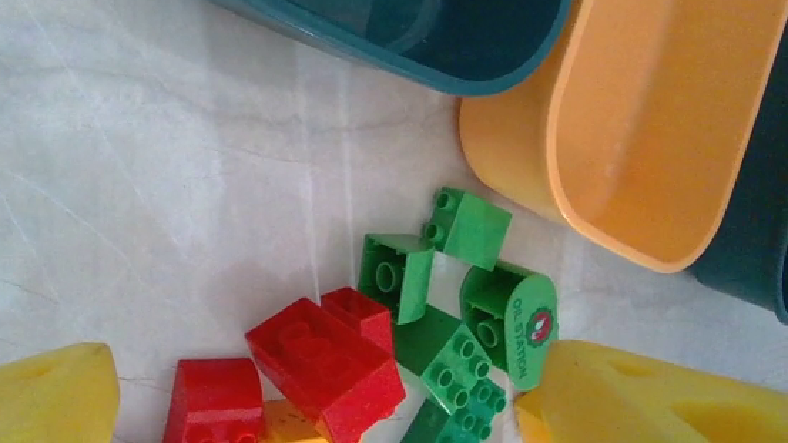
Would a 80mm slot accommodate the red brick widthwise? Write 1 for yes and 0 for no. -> 1
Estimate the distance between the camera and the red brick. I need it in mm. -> ~208mm
